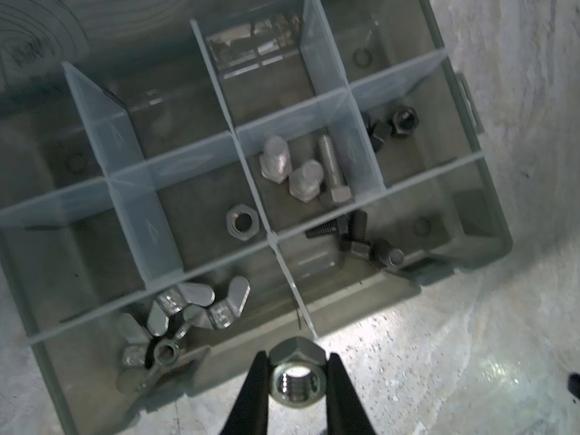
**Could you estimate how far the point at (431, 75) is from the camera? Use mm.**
174

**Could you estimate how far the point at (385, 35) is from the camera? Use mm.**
205

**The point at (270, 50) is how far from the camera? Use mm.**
197

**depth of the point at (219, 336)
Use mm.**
192

